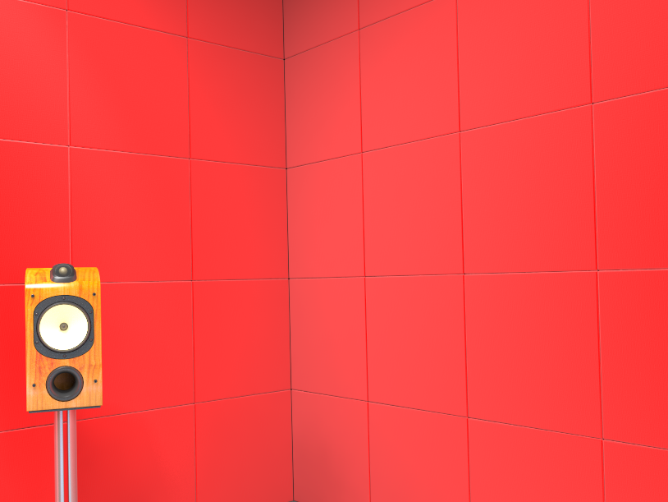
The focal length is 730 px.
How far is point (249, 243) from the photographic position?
3.16 meters

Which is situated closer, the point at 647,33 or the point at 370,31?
the point at 647,33

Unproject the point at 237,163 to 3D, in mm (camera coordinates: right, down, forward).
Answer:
(-416, -378, 3141)

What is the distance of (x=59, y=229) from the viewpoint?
2.62m

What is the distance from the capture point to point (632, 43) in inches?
82.8

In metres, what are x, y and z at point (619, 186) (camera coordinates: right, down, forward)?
(0.83, -0.19, 2.13)

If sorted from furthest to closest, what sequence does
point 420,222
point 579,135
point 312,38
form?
point 312,38
point 420,222
point 579,135

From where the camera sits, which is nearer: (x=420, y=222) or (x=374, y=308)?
(x=420, y=222)

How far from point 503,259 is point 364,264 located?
67cm

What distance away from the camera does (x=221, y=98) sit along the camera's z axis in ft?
10.2

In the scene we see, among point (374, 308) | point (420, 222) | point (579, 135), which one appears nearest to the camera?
point (579, 135)

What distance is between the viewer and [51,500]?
8.37 ft

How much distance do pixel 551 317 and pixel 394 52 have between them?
47.0 inches

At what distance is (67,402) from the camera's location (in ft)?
6.75

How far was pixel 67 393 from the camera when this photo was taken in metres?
2.07

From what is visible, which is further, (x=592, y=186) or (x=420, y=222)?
(x=420, y=222)

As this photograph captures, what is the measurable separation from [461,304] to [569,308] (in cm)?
42

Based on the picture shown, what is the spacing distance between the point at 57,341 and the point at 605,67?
1.78 m

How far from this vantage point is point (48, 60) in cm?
262

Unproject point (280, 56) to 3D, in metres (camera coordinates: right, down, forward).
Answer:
(-0.24, -0.88, 3.32)

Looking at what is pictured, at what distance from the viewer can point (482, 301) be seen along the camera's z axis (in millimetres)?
2486

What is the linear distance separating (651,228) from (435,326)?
2.82 feet

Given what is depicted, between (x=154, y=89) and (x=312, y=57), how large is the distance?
709mm
